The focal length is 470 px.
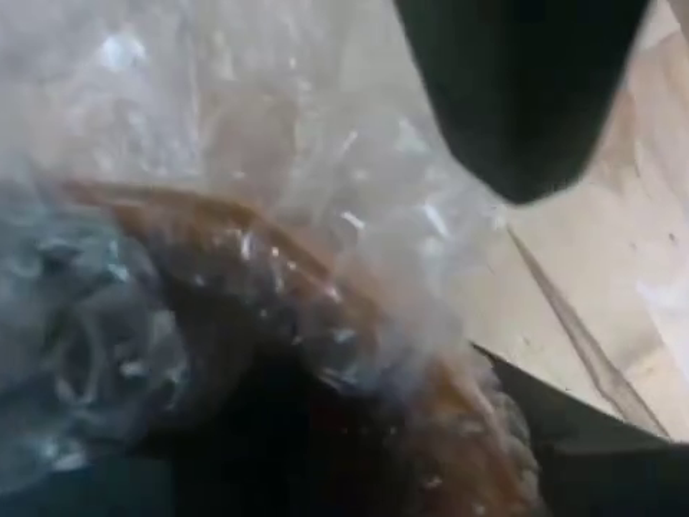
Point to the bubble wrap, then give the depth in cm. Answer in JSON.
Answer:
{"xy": [69, 171], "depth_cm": 12.4}

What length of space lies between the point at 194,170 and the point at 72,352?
0.057m

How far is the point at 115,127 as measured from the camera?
125 millimetres

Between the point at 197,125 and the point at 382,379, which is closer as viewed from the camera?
the point at 382,379

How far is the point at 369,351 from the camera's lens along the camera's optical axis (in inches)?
3.80

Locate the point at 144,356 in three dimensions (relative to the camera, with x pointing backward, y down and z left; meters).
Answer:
(-0.106, 0.023, 0.047)

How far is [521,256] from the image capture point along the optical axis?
0.124 m

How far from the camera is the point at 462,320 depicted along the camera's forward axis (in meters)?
0.129

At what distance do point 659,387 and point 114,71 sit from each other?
0.563 ft

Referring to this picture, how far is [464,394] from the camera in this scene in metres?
0.081

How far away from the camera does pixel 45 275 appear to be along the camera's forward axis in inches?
4.33

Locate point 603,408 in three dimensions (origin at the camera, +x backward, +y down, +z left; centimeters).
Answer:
(-12.9, 4.0, -7.0)

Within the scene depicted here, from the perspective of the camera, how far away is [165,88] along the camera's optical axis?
126mm

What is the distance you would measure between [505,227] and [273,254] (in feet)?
0.205

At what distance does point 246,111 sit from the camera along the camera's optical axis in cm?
13.1

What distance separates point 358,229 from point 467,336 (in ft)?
0.140
